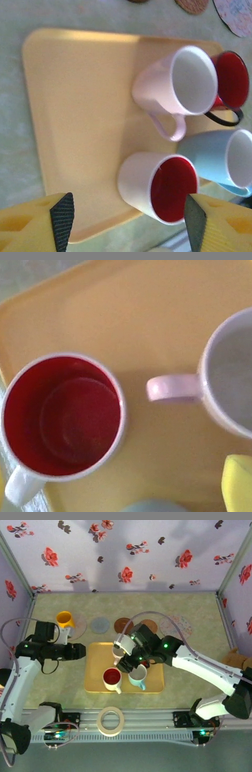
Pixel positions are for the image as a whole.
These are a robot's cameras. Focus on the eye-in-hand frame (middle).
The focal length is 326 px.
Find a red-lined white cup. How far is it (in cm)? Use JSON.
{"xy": [61, 416], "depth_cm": 28.8}
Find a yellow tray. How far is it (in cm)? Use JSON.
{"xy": [154, 278], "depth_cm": 31.8}
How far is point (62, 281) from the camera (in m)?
0.325
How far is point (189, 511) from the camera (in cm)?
26.1
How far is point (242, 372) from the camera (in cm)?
27.7
